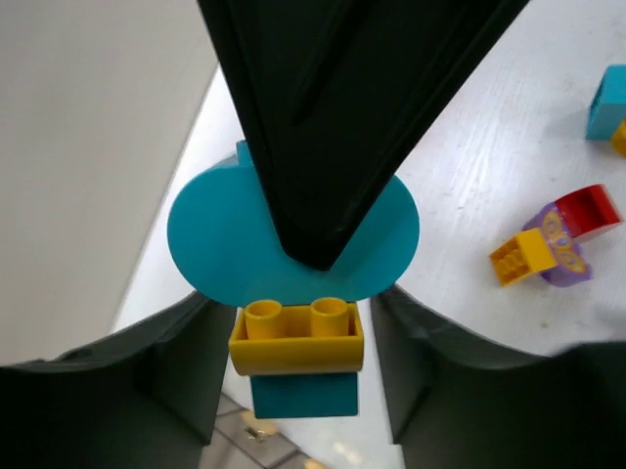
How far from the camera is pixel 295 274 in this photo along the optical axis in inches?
3.91

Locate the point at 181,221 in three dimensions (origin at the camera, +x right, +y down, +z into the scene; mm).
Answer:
(-34, -5, 97)

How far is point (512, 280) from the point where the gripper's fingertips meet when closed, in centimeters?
24.0

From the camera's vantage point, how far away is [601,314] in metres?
0.310

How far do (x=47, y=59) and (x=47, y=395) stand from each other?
45.1 centimetres

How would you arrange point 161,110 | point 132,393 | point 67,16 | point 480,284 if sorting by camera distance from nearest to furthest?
1. point 132,393
2. point 480,284
3. point 67,16
4. point 161,110

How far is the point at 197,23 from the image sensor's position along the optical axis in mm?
503

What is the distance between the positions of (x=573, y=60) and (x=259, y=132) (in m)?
0.401

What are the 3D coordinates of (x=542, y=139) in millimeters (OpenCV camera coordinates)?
(211, -94, 353)

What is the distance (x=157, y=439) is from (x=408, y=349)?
0.184ft

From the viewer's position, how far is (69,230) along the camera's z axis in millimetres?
452

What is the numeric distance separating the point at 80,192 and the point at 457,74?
0.488 meters

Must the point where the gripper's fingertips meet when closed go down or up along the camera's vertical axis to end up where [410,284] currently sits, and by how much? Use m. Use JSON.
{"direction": "down", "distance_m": 0.028}

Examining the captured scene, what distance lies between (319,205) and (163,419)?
57 mm

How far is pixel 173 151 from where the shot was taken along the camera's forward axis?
53.9 cm

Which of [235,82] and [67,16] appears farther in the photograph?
[67,16]

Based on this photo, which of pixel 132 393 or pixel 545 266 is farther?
pixel 545 266

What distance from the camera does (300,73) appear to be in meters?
0.074

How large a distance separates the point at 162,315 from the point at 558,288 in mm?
336

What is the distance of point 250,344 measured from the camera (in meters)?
0.093

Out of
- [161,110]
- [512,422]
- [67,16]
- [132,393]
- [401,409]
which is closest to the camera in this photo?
[512,422]

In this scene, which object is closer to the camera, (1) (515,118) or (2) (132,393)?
(2) (132,393)

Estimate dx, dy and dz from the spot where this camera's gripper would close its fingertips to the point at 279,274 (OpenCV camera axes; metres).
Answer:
(-0.004, -0.007, -0.050)

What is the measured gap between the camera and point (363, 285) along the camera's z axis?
0.328ft

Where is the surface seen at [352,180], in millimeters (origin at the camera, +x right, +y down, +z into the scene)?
(8, -13, 82)

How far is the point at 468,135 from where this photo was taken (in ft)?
1.256

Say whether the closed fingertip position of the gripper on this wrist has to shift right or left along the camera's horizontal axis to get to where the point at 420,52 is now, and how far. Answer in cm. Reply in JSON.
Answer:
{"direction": "right", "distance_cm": 2.5}
